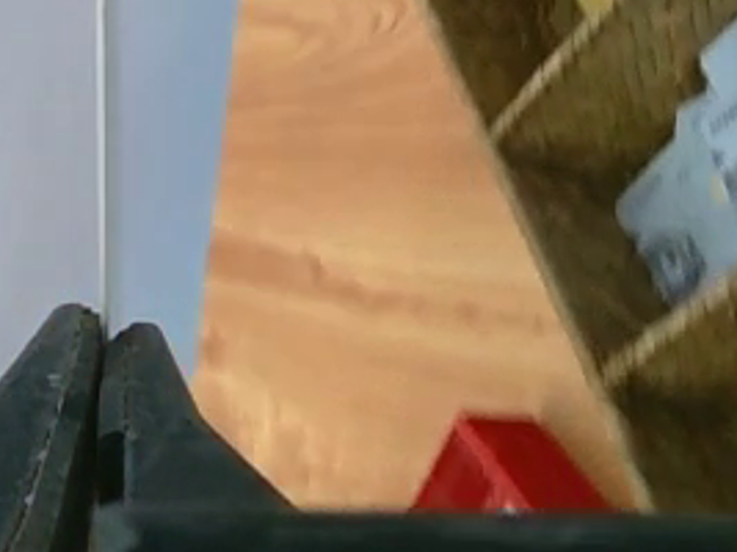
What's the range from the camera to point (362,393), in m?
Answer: 0.512 metres
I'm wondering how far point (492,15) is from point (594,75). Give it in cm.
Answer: 7.7 centimetres
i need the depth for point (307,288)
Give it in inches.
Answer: 21.9 inches
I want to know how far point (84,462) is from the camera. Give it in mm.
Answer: 94 millimetres
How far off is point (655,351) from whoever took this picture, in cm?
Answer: 30.8 centimetres
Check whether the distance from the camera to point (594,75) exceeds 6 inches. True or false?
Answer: true
